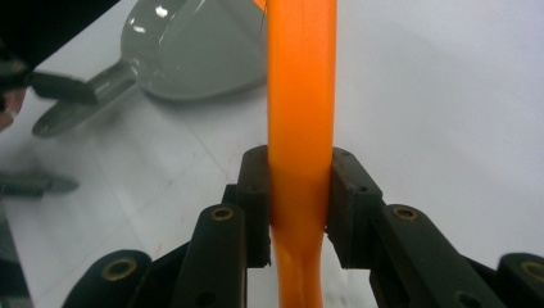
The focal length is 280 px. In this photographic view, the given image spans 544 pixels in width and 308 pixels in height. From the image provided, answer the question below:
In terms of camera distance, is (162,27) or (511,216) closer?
(511,216)

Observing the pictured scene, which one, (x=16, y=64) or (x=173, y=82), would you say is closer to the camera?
(x=16, y=64)

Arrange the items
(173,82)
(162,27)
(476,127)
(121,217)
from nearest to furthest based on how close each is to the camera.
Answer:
(476,127) < (121,217) < (173,82) < (162,27)

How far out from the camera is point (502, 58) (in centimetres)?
20.3

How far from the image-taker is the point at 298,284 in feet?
0.315

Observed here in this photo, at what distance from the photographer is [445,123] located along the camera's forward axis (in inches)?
7.83

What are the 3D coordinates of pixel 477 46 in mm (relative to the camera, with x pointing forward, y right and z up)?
(210, 157, 81)

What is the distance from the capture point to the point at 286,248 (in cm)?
9.4

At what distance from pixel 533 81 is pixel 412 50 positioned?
0.082m

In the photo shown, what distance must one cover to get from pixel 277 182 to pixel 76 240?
9.62 inches

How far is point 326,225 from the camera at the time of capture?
95mm

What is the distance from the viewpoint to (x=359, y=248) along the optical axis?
0.077 m

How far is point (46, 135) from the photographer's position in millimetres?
247

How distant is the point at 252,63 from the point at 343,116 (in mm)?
98

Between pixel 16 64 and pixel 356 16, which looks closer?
pixel 16 64

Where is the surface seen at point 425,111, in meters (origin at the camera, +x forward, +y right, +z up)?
(0.205, 0.114, 0.031)

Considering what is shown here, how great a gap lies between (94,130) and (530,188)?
1.183 ft

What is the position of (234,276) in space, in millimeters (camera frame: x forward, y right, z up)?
(51, -7, -23)

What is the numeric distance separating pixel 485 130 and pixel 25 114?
1.430 feet

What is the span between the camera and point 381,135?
20.8 cm

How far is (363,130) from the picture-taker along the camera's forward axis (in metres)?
0.213

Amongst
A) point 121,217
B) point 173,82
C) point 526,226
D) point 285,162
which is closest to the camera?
point 285,162

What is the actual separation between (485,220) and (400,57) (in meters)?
0.133
